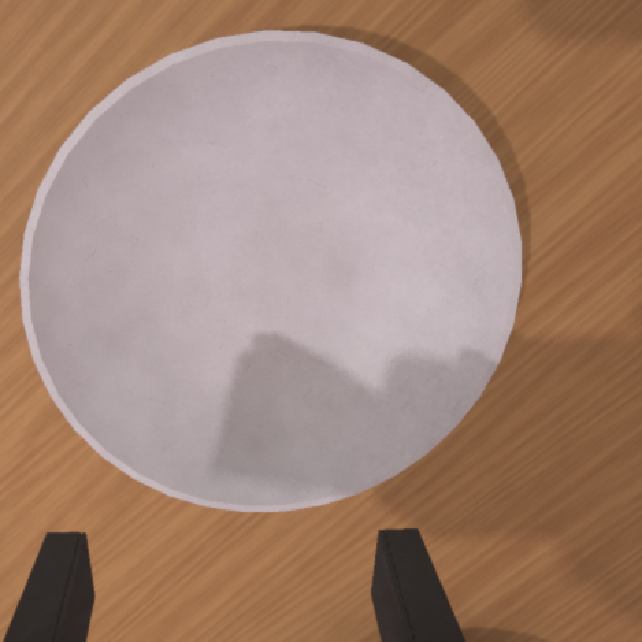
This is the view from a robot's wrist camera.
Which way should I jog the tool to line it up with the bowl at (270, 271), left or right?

right

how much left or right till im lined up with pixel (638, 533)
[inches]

About 8.2 inches to the right.

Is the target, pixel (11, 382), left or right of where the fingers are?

Pretty sure it's left.

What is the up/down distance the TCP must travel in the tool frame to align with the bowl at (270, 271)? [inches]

0.1 inches up.

